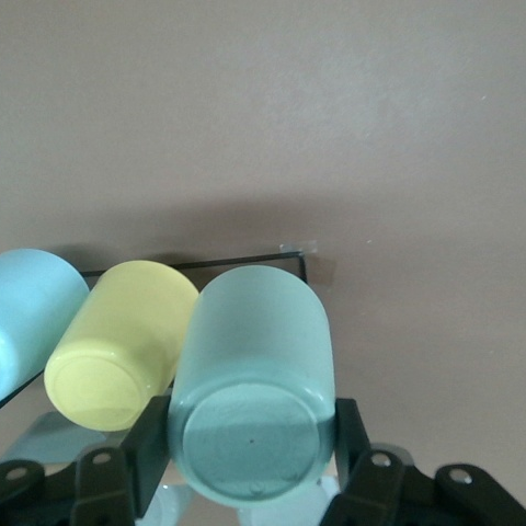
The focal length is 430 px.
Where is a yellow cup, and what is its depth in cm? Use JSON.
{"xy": [114, 358], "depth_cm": 20.3}
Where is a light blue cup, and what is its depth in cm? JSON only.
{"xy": [0, 322], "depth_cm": 21.4}
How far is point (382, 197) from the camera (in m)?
0.336
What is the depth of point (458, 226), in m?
0.342
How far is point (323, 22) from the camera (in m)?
0.303
